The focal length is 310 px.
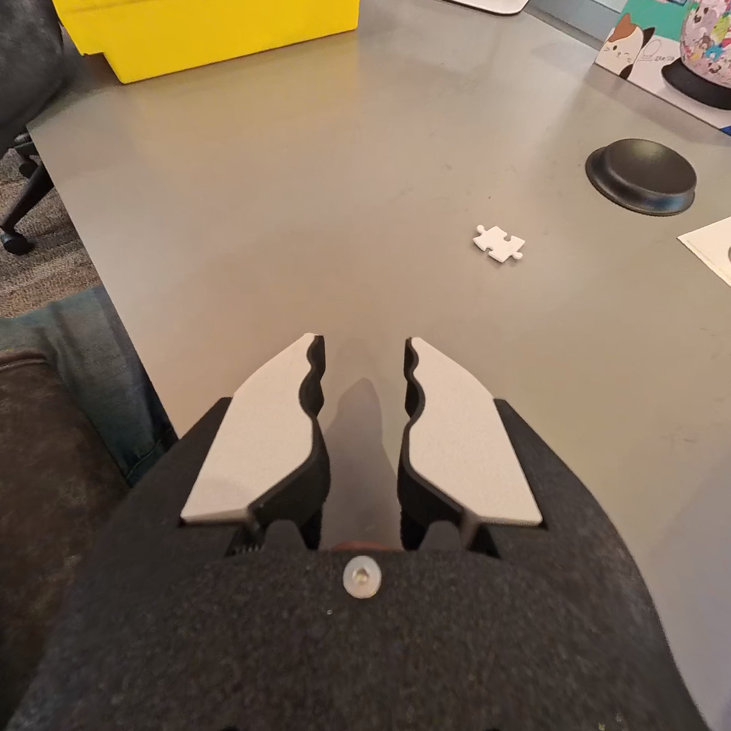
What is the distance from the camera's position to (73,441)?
0.214 meters

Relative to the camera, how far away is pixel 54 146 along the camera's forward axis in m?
0.250

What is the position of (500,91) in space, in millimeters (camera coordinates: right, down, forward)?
(141, -286, 320)

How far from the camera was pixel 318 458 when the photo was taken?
0.074 m

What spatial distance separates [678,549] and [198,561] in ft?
0.704

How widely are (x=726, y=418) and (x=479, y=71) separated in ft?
1.291

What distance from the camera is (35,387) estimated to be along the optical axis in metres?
0.220

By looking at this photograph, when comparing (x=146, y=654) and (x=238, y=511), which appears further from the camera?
(x=238, y=511)

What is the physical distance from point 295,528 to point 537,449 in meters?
0.060

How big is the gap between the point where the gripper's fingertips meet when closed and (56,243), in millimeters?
1465

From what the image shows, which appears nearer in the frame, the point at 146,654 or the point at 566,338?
the point at 146,654

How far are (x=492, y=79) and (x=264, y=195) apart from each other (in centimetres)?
29.1

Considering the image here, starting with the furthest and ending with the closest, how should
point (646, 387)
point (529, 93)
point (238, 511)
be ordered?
point (529, 93), point (646, 387), point (238, 511)

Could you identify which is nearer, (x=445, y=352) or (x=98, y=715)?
(x=98, y=715)

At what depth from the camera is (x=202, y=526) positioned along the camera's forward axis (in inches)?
2.36

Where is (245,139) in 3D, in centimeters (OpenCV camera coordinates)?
(-10.4, -19.7, 26.7)

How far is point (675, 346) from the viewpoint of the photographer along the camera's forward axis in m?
0.200

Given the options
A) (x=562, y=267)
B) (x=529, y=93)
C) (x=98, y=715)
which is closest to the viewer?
(x=98, y=715)

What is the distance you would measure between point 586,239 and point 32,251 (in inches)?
61.20

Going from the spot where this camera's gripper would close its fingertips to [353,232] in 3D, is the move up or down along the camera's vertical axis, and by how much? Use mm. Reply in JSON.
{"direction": "up", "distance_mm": 89}

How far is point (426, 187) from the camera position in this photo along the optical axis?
253 mm

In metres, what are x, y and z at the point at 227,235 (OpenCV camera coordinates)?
(-0.100, -0.094, 0.221)

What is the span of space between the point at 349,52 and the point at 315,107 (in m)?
0.112

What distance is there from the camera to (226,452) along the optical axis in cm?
7.4

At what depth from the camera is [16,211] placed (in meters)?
0.974

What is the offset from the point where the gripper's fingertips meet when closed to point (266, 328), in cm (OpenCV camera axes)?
(-6.1, -1.3, 4.9)

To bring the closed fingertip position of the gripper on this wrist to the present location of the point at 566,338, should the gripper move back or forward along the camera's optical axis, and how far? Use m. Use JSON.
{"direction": "forward", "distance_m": 0.056}
